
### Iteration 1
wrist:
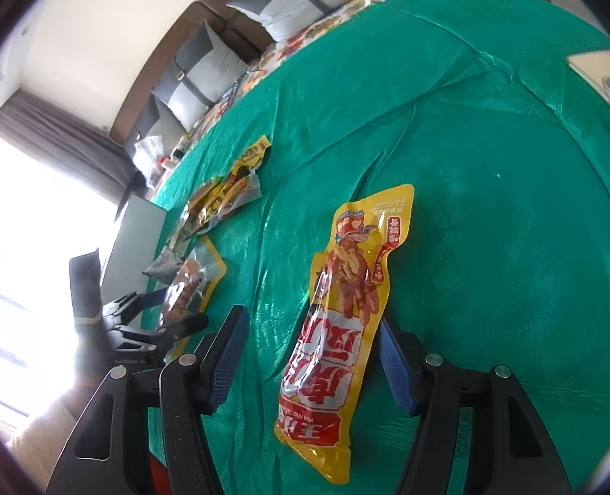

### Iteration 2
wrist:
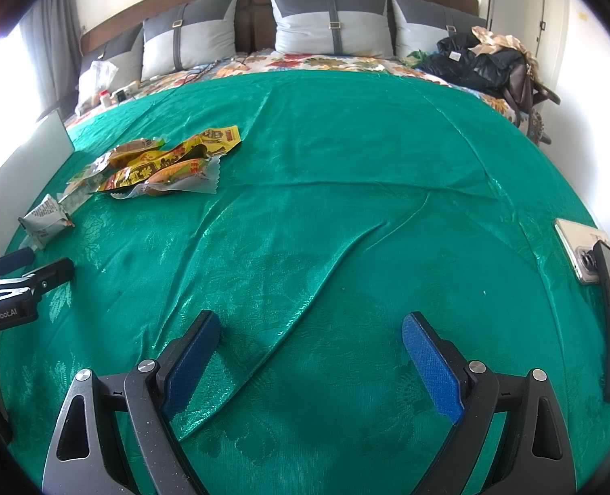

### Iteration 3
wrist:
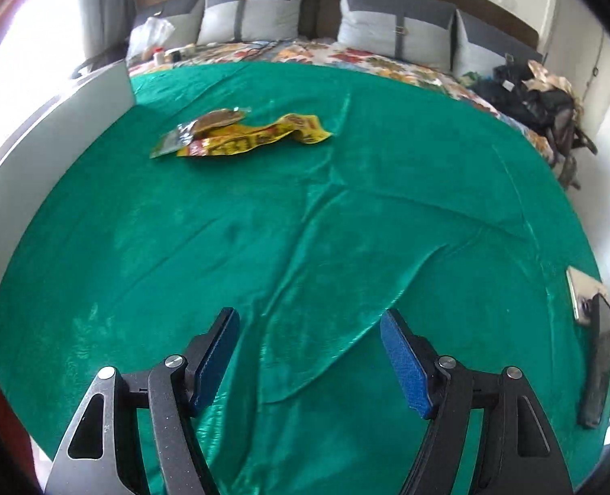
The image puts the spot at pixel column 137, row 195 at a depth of 7.8 inches.
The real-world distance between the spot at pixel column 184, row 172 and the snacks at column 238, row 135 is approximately 2.6 inches.
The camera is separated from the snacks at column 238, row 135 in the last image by 8.8 inches.
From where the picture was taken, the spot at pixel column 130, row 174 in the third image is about 8.4 inches away.
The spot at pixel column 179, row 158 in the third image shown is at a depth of 9.0 inches.
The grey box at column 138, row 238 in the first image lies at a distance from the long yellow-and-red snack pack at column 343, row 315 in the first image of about 19.9 inches.
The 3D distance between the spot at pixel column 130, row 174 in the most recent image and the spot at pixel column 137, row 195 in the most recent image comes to 1.7 inches.
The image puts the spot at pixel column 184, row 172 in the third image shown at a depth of 8.4 inches.
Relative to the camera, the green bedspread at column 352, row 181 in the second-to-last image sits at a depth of 7.0 inches.
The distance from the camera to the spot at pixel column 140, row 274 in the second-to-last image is 5.3 inches.
